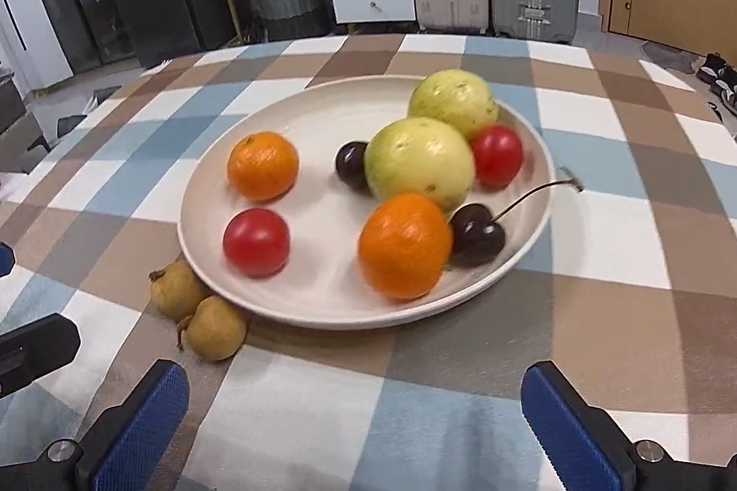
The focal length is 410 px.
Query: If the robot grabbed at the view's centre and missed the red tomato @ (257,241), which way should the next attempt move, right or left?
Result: left
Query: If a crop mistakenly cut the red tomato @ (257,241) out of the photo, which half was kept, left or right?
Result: right
